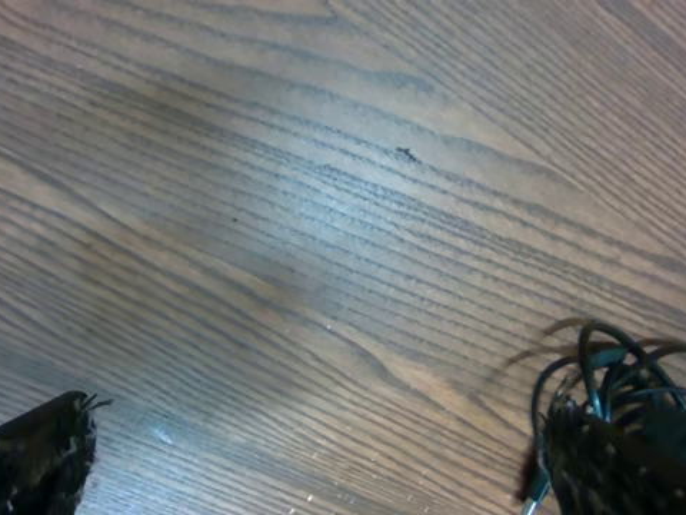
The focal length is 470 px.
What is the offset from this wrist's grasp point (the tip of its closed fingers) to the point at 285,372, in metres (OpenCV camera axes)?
(-0.023, 0.021, 0.124)

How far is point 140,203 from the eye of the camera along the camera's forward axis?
7.65 inches

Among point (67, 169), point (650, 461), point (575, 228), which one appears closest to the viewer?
point (650, 461)

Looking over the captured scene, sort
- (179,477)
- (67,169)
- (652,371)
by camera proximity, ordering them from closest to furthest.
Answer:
(67,169)
(179,477)
(652,371)

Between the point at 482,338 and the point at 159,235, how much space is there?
0.545 feet

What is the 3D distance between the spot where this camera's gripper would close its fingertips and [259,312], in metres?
0.123

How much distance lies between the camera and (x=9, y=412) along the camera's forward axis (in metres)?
0.191

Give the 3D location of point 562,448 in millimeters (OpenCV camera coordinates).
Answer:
(43, 37, 91)

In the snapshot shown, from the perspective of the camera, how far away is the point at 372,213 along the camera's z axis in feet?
0.721

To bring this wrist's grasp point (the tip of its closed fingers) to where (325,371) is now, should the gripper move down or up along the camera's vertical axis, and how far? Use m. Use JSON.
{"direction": "down", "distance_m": 0.021}

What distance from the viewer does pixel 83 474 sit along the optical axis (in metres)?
0.091

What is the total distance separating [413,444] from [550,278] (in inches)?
4.44

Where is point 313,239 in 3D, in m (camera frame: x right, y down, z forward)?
(-0.014, -0.008, 0.214)

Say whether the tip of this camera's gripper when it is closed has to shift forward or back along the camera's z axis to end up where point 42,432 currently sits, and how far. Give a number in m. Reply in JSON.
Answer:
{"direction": "back", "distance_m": 0.018}

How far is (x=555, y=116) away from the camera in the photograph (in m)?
0.238

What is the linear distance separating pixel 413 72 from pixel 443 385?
0.508 feet

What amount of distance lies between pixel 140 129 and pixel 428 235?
13.8 cm

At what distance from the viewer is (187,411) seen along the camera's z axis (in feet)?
0.688

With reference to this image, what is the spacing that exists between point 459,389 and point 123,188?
0.188 m

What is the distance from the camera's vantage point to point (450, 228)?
231 mm

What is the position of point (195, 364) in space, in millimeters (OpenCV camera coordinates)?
(-67, 48, 208)

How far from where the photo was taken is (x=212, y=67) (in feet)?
0.639

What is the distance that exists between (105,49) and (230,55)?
0.050m

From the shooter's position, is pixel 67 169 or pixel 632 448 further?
pixel 67 169

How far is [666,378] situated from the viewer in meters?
0.269

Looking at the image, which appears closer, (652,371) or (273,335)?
(273,335)

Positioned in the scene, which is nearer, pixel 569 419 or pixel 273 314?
pixel 569 419
